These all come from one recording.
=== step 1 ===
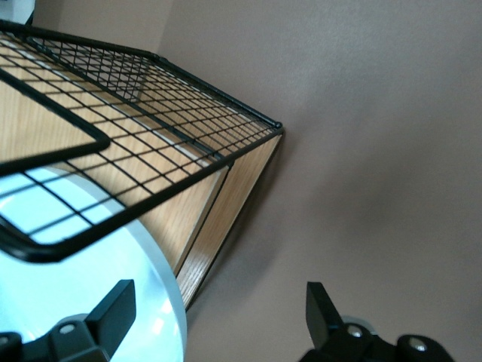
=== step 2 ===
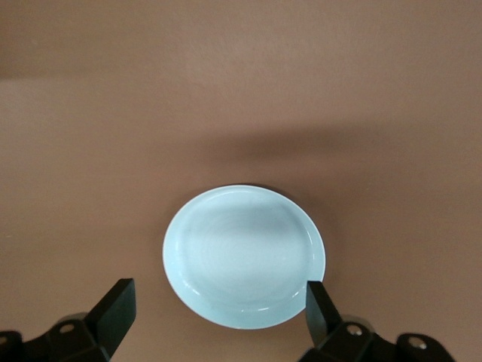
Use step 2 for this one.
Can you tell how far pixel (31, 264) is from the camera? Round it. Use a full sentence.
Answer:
Along the camera's viewing axis, pixel (31, 264) is 38 cm out.
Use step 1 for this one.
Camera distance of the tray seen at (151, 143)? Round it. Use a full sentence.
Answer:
The tray seen at (151, 143) sits 13 cm from the camera.
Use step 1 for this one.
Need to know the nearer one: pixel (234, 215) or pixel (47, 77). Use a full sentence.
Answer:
Of pixel (234, 215) and pixel (47, 77), the camera is closer to pixel (47, 77).
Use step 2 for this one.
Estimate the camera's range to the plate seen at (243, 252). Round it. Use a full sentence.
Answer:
Seen from the camera, the plate seen at (243, 252) lies at a depth of 34 cm.
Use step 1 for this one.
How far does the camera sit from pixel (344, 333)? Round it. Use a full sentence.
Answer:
The distance between the camera and pixel (344, 333) comes out to 10 cm.
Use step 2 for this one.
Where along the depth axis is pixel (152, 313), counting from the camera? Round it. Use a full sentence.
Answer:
The depth of pixel (152, 313) is 39 cm.
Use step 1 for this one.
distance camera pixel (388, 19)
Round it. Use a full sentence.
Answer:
The z-distance from the camera to pixel (388, 19) is 23 cm.
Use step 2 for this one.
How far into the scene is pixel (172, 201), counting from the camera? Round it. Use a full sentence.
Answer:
Relative to the camera, pixel (172, 201) sits at a depth of 34 cm.
